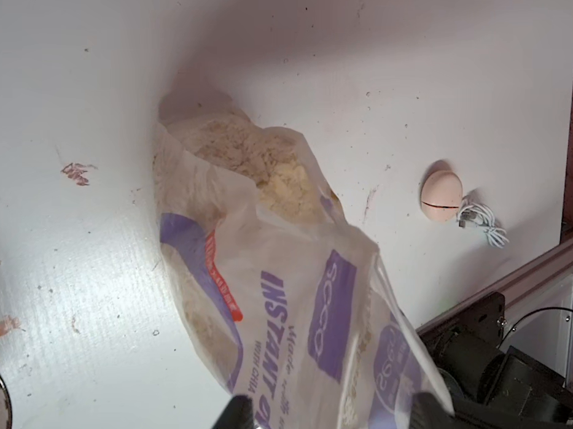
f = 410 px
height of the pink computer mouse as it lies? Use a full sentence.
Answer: The pink computer mouse stands 1.8 centimeters high.
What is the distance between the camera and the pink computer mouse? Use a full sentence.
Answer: By my estimate, the pink computer mouse is 42.0 centimeters from the camera.
